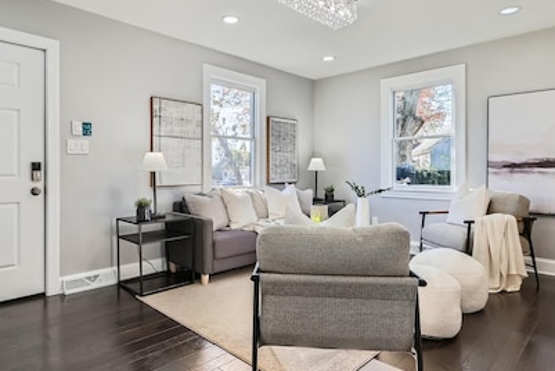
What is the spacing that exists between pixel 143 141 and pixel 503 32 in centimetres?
396

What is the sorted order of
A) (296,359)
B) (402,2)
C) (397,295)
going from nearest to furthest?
(397,295)
(296,359)
(402,2)

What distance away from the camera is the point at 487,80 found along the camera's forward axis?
4217 millimetres

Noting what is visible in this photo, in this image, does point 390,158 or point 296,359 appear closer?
point 296,359

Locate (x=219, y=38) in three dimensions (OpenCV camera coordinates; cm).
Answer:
(-65, -164, 395)

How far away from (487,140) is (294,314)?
366 cm

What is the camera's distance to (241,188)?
4757mm

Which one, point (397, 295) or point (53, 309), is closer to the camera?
point (397, 295)

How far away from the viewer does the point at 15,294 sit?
118 inches

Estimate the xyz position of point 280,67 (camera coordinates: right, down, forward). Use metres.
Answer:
(0.03, -1.69, 5.11)

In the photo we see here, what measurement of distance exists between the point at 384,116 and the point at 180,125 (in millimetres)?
2777

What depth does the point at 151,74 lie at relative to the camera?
3767 mm

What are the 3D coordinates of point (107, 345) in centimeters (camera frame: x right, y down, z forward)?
(-108, 100, 231)

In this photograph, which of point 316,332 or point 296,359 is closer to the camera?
point 316,332

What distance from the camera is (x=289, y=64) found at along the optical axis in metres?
4.97

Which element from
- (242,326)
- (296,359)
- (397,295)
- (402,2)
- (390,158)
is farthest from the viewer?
(390,158)

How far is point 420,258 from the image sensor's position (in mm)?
2965

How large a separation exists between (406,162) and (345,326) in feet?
12.5

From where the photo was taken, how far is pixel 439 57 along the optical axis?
4561 mm

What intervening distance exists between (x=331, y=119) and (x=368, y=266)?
14.4 ft

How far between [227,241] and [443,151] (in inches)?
116

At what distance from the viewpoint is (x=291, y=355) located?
2.22 metres

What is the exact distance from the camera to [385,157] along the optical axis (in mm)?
5119
